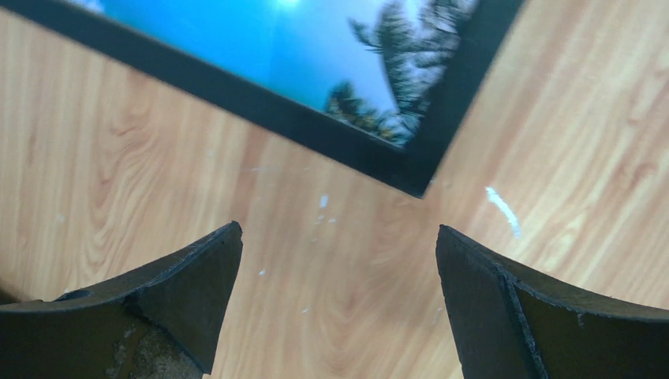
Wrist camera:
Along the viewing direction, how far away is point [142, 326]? 7.5 cm
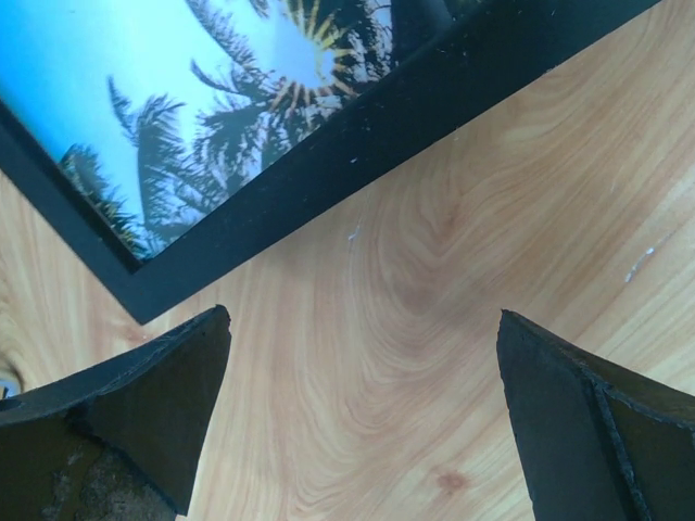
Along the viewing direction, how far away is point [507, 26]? 10.8 cm
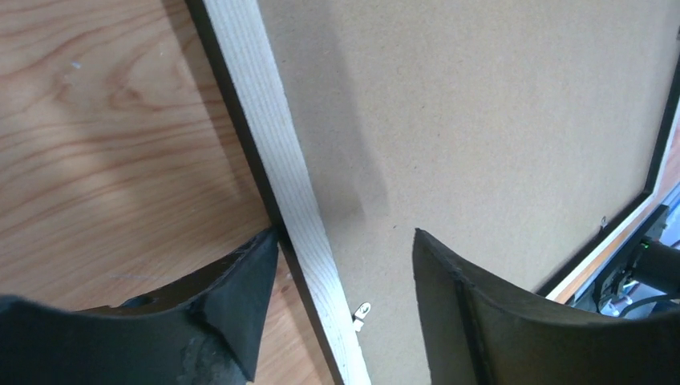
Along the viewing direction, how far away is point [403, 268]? 20.2 cm
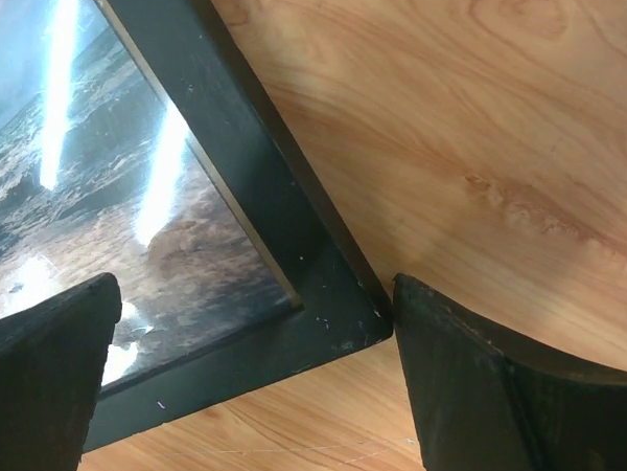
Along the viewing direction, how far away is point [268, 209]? 14.1 cm
